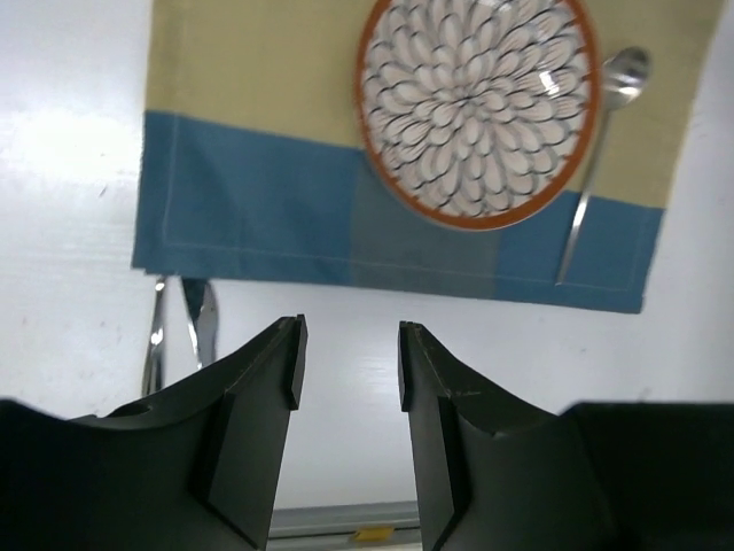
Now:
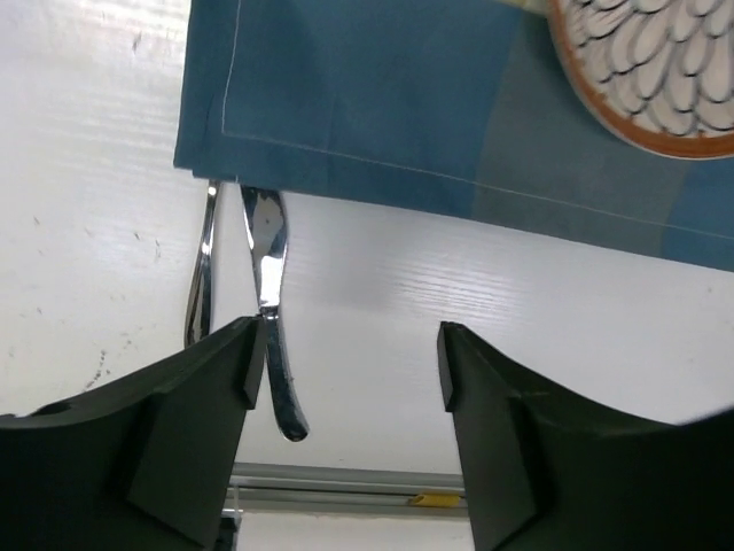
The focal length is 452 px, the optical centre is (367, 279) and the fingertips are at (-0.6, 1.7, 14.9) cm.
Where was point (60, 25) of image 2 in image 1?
[49, 188]
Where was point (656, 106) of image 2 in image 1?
[457, 199]
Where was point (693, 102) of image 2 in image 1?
[481, 195]
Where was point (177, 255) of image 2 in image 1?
[134, 336]
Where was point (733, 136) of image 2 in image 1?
[508, 213]
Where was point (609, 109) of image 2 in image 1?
[420, 205]
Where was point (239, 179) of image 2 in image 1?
[178, 273]
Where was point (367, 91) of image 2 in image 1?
[262, 207]
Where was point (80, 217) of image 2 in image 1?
[59, 314]
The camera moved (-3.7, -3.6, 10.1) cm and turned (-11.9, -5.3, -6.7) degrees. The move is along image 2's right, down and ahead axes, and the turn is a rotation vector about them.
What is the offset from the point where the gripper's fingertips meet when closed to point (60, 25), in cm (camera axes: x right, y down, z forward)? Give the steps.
Match in image 1: (49, 188)
Lens distortion: small
With the camera's turn undone = (49, 188) rotated by (11.9, 5.3, 6.7) degrees = (106, 58)
Parallax in x = 106 - 60 = 46 px
Pixels from centre = 106 - 367 = -261 px
Depth = (focal length × move right - pixels from centre × move ahead) / parallax = (452 × (-3.7) - (-261) × 10.1) / 46 = (-1672.4 - (-2636.1)) / 46 = 963.7 / 46 = 20.9 cm
Right of the camera ≈ -14.4 cm
Down from the camera ≈ -11.9 cm
From the fingertips = (right, down, depth) - fingertips = (-14.4, -11.9, 20.9) - (-0.6, 1.7, 14.9) = (-13.8, -13.6, 6.0) cm
Between the fingers? no
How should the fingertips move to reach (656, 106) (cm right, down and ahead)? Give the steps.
Match in image 1: (457, 199)
Lens distortion: small
With the camera's turn undone = (457, 199) rotated by (11.9, 5.3, 6.7) degrees = (524, 109)
Parallax in x = 524 - 656 = -132 px
Pixels from centre = 524 - 367 = 157 px
Depth = (focal length × move right - pixels from centre × move ahead) / parallax = (452 × (-3.7) - 157 × 10.1) / (-132) = (-1672.4 - 1585.7) / (-132) = -3258.1 / (-132) = 24.7 cm
Right of the camera ≈ 16.1 cm
Down from the camera ≈ -9.6 cm
From the fingertips = (right, down, depth) - fingertips = (16.1, -9.6, 24.7) - (-0.6, 1.7, 14.9) = (16.7, -11.3, 9.8) cm
Between the fingers? no
